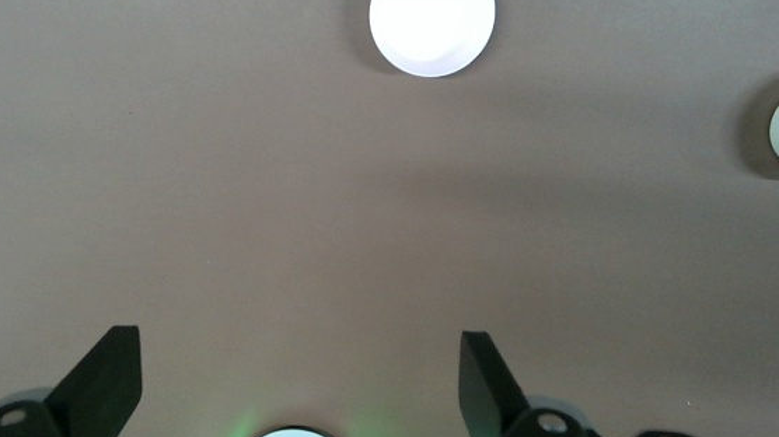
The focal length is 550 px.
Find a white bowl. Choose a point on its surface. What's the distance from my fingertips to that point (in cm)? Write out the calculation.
Where the fingertips would meet: at (300, 362), depth: about 16.4 cm
White bowl: at (432, 17), depth: about 56.0 cm
Forward = object depth - fingertip depth = 56.0 - 16.4 = 39.6 cm
Right of the fingertips: about 11.1 cm
Down from the fingertips: about -20.6 cm
Total distance = sqrt(forward^2 + right^2 + down^2) = sqrt(39.6^2 + 11.1^2 + (-20.6)^2) = 46.0 cm
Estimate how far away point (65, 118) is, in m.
0.61
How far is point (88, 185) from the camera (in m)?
0.63
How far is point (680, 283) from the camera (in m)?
0.62
